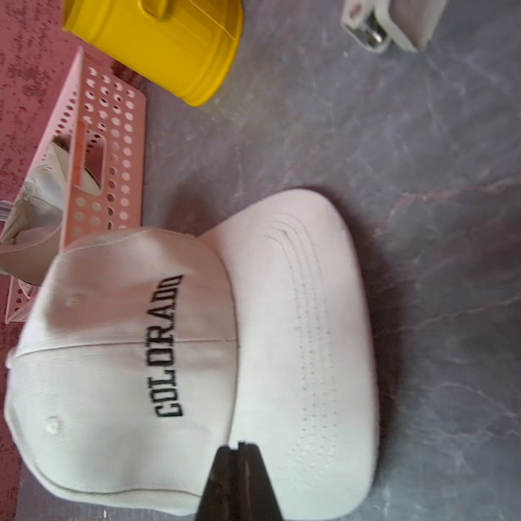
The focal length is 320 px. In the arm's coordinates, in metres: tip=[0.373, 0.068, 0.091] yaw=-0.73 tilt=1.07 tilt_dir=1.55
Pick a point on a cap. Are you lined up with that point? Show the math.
Cap: at (190, 345)
Going straight down, the gripper lands at: (356, 438)
Error right in the picture ≈ -0.072 m
Error up in the picture ≈ 0.038 m
Picture right, in the arm's axes = (cos(yaw), sin(yaw)) = (cos(-0.73), sin(-0.73)) = (0.745, -0.667)
Picture up, in the arm's axes = (-sin(yaw), cos(yaw)) = (0.667, 0.745)
Move = error right × picture right + error up × picture up = -0.072 × (0.745, -0.667) + 0.038 × (0.667, 0.745) = (-0.028, 0.076) m
Target = tip + move = (0.373, 0.068) + (-0.028, 0.076) = (0.345, 0.144) m
Distance to move = √((-0.028)² + 0.076²) = 0.081 m
Lined up (within 0.02 m)? 0.081 ≥ 0.02, so no
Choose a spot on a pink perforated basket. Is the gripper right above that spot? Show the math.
Pink perforated basket: at (98, 114)
Going straight down, the gripper lands at: (356, 438)
Error right in the picture ≈ -0.241 m
Error up in the picture ≈ 0.277 m
Picture right, in the arm's axes = (cos(yaw), sin(yaw)) = (cos(-0.73), sin(-0.73)) = (0.745, -0.667)
Picture up, in the arm's axes = (-sin(yaw), cos(yaw)) = (0.667, 0.745)
Move = error right × picture right + error up × picture up = -0.241 × (0.745, -0.667) + 0.277 × (0.667, 0.745) = (0.005, 0.367) m
Target = tip + move = (0.373, 0.068) + (0.005, 0.367) = (0.378, 0.435) m
Distance to move = √(0.005² + 0.367²) = 0.367 m
Lined up (within 0.02 m)? 0.367 ≥ 0.02, so no
